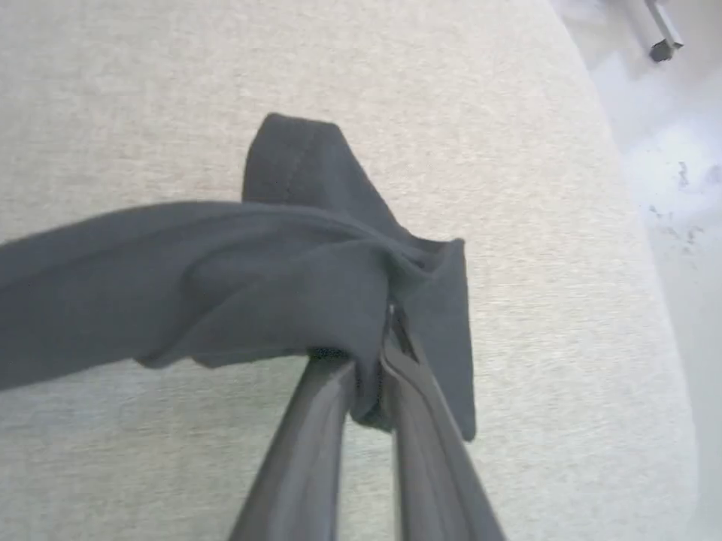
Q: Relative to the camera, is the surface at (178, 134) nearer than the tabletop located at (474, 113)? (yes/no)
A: yes
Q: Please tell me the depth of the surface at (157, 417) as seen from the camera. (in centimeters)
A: Roughly 12.8 cm from the viewpoint.
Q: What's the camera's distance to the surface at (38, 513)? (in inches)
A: About 4.3 in from the camera.
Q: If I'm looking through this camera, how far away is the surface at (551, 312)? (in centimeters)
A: About 20.6 cm.
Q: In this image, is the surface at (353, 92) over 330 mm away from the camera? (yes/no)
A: no
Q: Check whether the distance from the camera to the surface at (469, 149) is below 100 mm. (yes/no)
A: no
